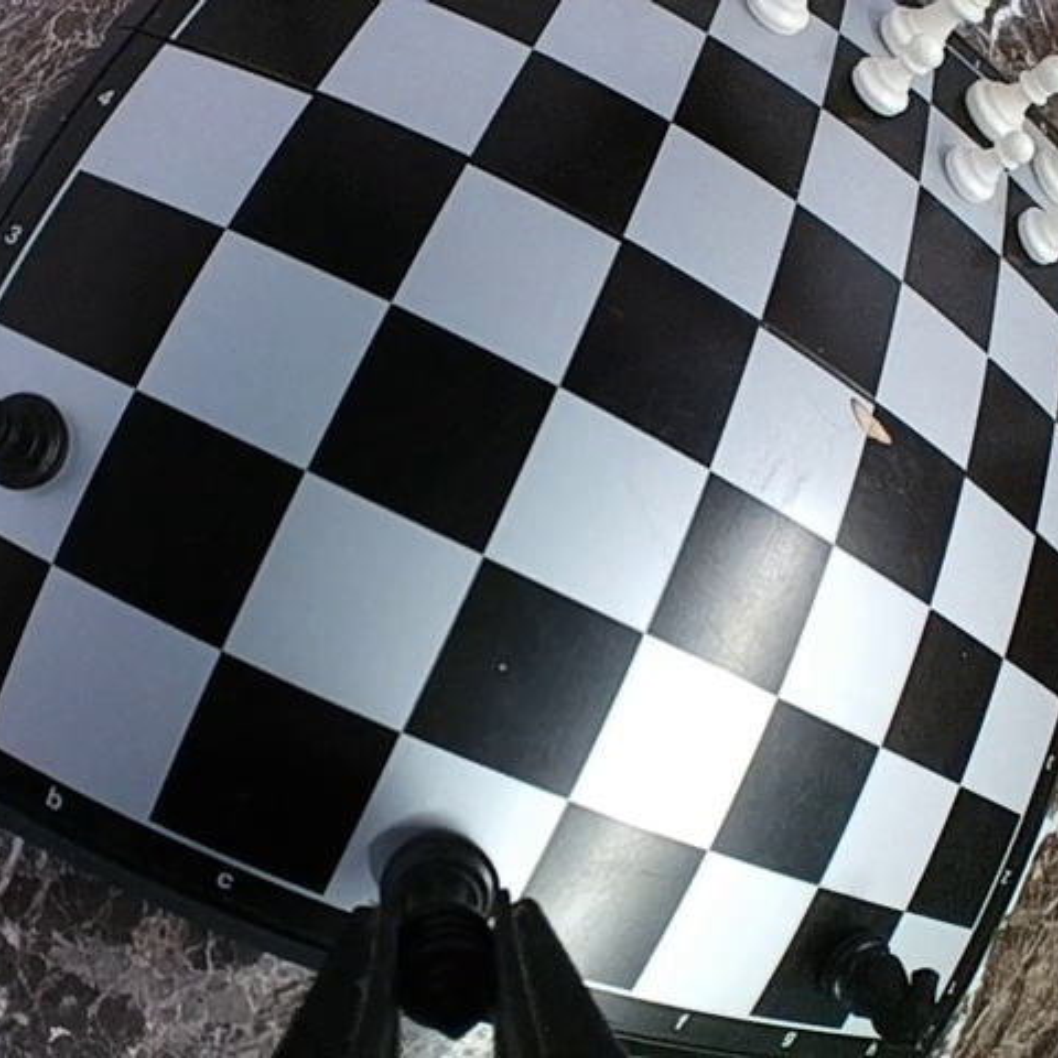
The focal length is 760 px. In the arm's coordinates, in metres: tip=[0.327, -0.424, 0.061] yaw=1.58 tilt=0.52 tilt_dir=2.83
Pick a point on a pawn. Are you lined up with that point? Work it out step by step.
Pawn: pixel (880, 78)
Going straight down, the gripper lands at: (429, 891)
Error right in the image ≈ 0.111 m
Error up in the image ≈ 0.162 m
Image right, in the arm's axes = (cos(yaw), sin(yaw)) = (cos(1.58), sin(1.58)) = (-0.009, 1.000)
Image up, in the arm's axes = (-sin(yaw), cos(yaw)) = (-1.000, -0.009)
Move = error right · image right + error up · image up = 0.111 · (-0.009, 1.000) + 0.162 · (-1.000, -0.009) = (-0.163, 0.110) m
New position = tip + move = (0.327, -0.424) + (-0.163, 0.110) = (0.164, -0.314) m
Length of the move = √((-0.163)² + 0.110²) = 0.197 m
Lined up (within 0.02 m)? 0.197 ≥ 0.02, so no
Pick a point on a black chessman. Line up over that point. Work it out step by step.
Black chessman: pixel (18, 435)
Going straight down, the gripper lands at: (429, 891)
Error right in the image ≈ -0.062 m
Error up in the image ≈ 0.071 m
Image right, in the arm's axes = (cos(yaw), sin(yaw)) = (cos(1.58), sin(1.58)) = (-0.009, 1.000)
Image up, in the arm's axes = (-sin(yaw), cos(yaw)) = (-1.000, -0.009)
Move = error right · image right + error up · image up = -0.062 · (-0.009, 1.000) + 0.071 · (-1.000, -0.009) = (-0.070, -0.063) m
New position = tip + move = (0.327, -0.424) + (-0.070, -0.063) = (0.257, -0.487) m
Length of the move = √((-0.070)² + (-0.063)²) = 0.094 m
Lined up before the move (within 0.02 m)? 0.094 ≥ 0.02, so no
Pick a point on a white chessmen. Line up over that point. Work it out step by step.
White chessmen: pixel (999, 109)
Going straight down, the gripper lands at: (429, 891)
Error right in the image ≈ 0.159 m
Error up in the image ≈ 0.168 m
Image right, in the arm's axes = (cos(yaw), sin(yaw)) = (cos(1.58), sin(1.58)) = (-0.009, 1.000)
Image up, in the arm's axes = (-sin(yaw), cos(yaw)) = (-1.000, -0.009)
Move = error right · image right + error up · image up = 0.159 · (-0.009, 1.000) + 0.168 · (-1.000, -0.009) = (-0.169, 0.157) m
New position = tip + move = (0.327, -0.424) + (-0.169, 0.157) = (0.158, -0.267) m
Length of the move = √((-0.169)² + 0.157²) = 0.231 m
Lined up before the move (within 0.02 m)? 0.231 ≥ 0.02, so no
